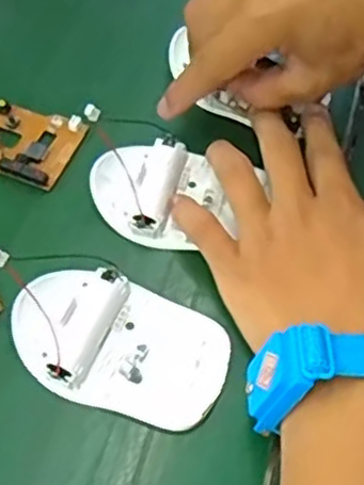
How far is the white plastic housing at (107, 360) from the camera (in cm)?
32.0
